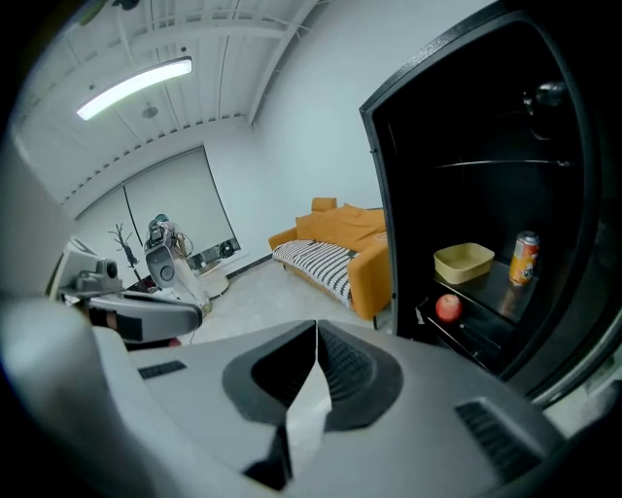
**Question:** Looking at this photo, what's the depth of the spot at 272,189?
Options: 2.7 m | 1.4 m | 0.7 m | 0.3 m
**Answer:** 2.7 m

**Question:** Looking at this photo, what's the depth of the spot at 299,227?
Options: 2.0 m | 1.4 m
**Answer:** 2.0 m

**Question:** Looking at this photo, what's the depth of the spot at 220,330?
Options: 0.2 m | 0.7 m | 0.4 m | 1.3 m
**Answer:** 1.3 m

